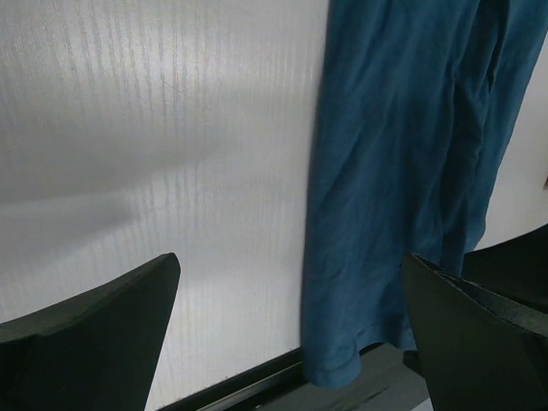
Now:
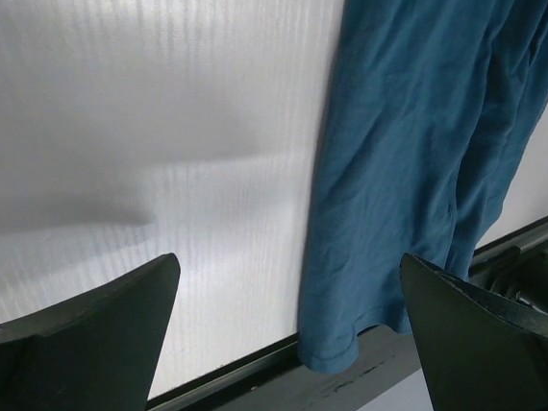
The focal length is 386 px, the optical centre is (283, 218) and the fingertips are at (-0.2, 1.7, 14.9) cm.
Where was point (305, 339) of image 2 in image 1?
[308, 351]
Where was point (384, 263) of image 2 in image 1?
[379, 277]
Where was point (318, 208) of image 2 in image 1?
[313, 217]
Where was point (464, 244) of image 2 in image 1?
[453, 257]
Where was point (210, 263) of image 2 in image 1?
[209, 269]
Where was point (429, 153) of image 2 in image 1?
[410, 170]
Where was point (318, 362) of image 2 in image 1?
[323, 375]
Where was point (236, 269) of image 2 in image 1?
[236, 276]
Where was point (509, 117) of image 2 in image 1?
[477, 136]
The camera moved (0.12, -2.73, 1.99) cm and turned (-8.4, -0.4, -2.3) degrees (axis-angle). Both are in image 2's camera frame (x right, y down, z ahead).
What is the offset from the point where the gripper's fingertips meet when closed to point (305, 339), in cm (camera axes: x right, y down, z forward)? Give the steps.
Same point in image 1: (308, 351)
Lens distortion: small
Corrected for the turn = (308, 351) rotated by (8.4, 0.4, 2.3) degrees = (306, 291)
Disparity in y = 291 - 339 = -48 px
Pixels from centre = 291 - 218 = 73 px
Depth = (focal length · move down - pixels from centre · move ahead) / disparity = (386 · (-2.73) - 73 · 1.99) / (-48) = (-1053.78 - 145.27) / (-48) = -1199.05 / (-48) = 25.0 cm
Right of the camera = (x - centre x) · depth / focal length = (305 - 283) · 25.0 / 386 = 1.4 cm
Down from the camera = (y - centre y) · depth / focal length = (339 - 218) · 25.0 / 386 = 7.8 cm
From the fingertips = (right, down, depth) - fingertips = (1.4, 7.8, 25.0) - (-0.2, 1.7, 14.9) = (1.6, 6.1, 10.1) cm
Would the fingertips close on that exact spot? no
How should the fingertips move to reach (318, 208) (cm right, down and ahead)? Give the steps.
Same point in image 1: (313, 217)
Lens distortion: small
Corrected for the turn = (313, 217) rotated by (8.4, 0.4, 2.3) degrees = (317, 161)
Disparity in y = 161 - 208 = -47 px
Pixels from centre = 161 - 218 = -57 px
Depth = (focal length · move down - pixels from centre · move ahead) / disparity = (386 · (-2.73) - (-57) · 1.99) / (-47) = (-1053.78 - (-113.43)) / (-47) = -940.35 / (-47) = 20.0 cm
Right of the camera = (x - centre x) · depth / focal length = (318 - 283) · 20.0 / 386 = 1.8 cm
Down from the camera = (y - centre y) · depth / focal length = (208 - 218) · 20.0 / 386 = -0.5 cm
From the fingertips = (right, down, depth) - fingertips = (1.8, -0.5, 20.0) - (-0.2, 1.7, 14.9) = (2.0, -2.2, 5.1) cm
Would the fingertips close on that exact spot? no
